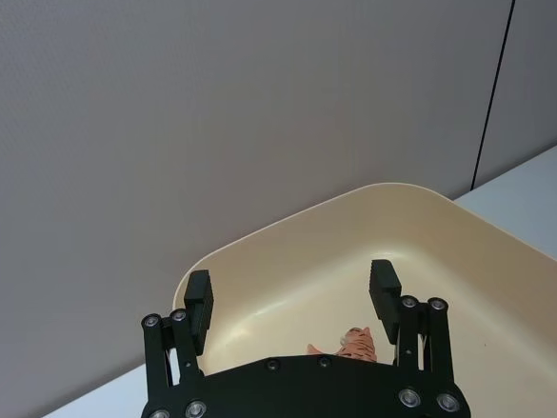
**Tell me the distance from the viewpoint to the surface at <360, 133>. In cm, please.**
Looks like 31.1 cm.

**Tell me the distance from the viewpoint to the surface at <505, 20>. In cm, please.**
Looks like 34.0 cm.

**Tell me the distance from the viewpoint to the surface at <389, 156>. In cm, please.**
Looks like 35.1 cm.

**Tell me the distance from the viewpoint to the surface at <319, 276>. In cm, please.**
Looks like 34.3 cm.

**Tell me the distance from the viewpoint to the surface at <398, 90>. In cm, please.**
Looks like 30.8 cm.

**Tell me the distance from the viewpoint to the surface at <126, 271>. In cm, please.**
Looks like 25.5 cm.

